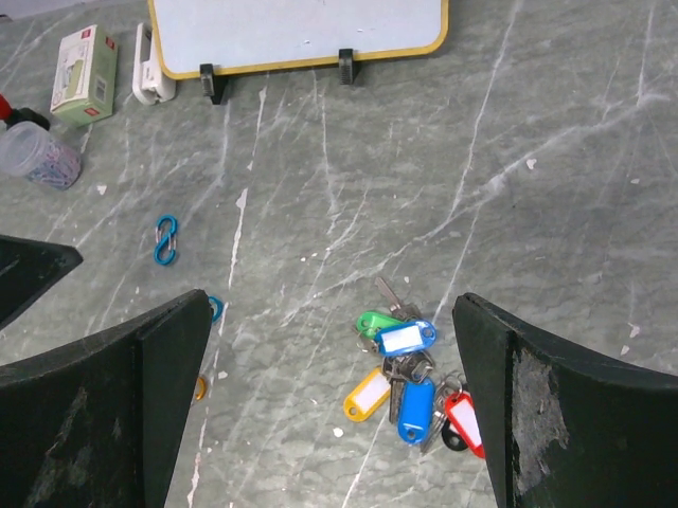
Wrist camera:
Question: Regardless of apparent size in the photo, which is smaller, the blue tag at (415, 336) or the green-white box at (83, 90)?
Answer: blue tag

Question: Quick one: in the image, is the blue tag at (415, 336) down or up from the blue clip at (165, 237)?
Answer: down

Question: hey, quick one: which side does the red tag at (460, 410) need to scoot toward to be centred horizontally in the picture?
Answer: left

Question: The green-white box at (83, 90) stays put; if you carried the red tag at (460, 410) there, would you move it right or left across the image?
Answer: left

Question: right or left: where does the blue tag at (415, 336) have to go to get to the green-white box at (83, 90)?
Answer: left

